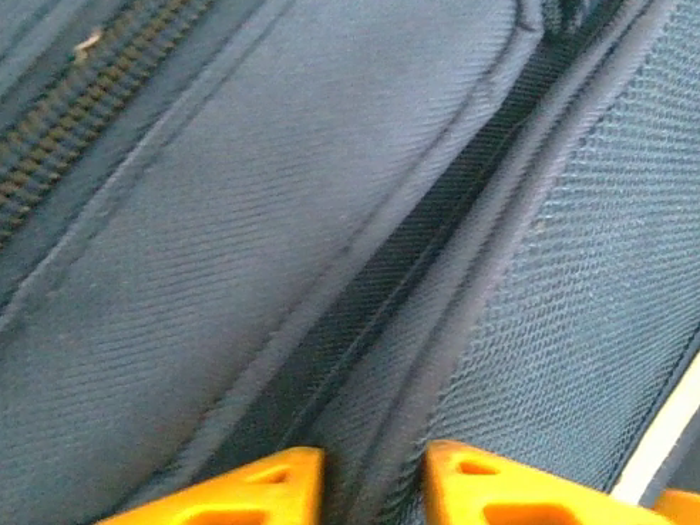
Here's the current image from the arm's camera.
For the log: distance between the zip near (71, 84) and the surface at (467, 118)? Give it in centimetres. Roughly is fine.
Answer:
roughly 7cm
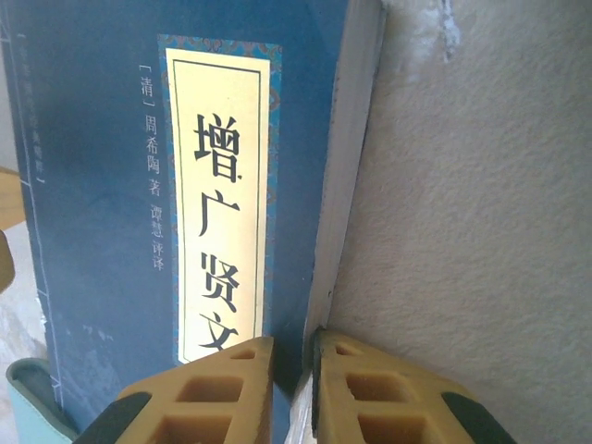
For the log: distance between the cream title label near (220, 194) and the surface at (497, 407)? Give it in centimetres. Roughly is fine.
Answer:
roughly 7cm
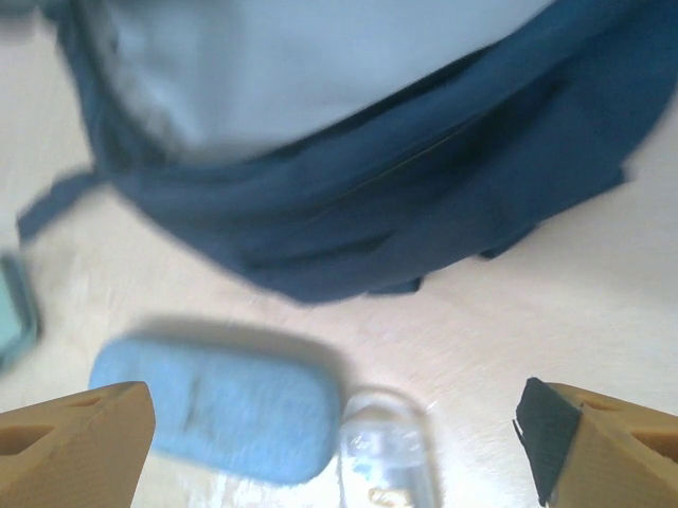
For the log: distance between the blue-grey oval case near (217, 407) and the surface at (331, 237)? Give it in centimetres. Roughly is fine.
Answer:
roughly 11cm
